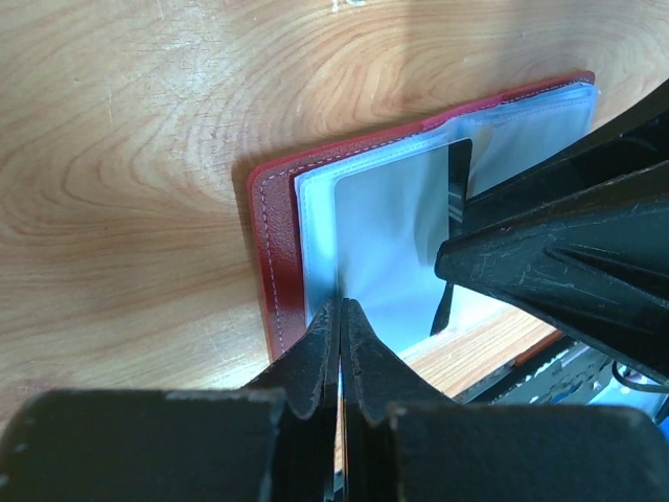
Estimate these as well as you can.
Query: From the camera, how far is the blue-grey pocket leaf seen at [385, 230]?
Result: around 14.7 cm
Query: Can you tell how far the spot at pixel [111, 63] is from the camera?
Result: around 9.1 cm
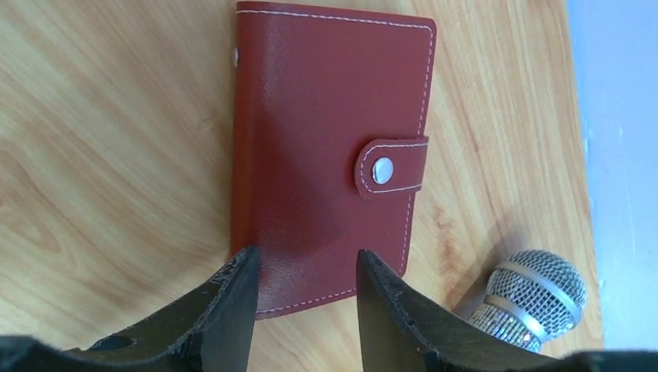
Query: From the camera, how far is the card holder seen at [328, 142]?
Result: around 14.9 cm
Query: Can you tell how far the microphone seen at [528, 296] is from the camera?
Result: around 23.8 cm
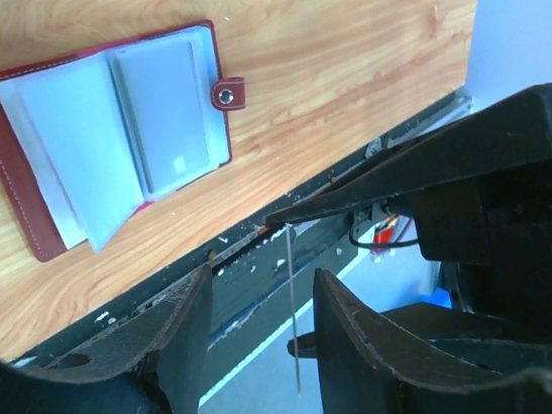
Query: From the camera, how far is the spot at pixel [527, 246]?
Result: around 15.8 cm
Query: Can you tell how far the open card holder seen at [83, 137] is from the camera?
Result: around 23.3 cm
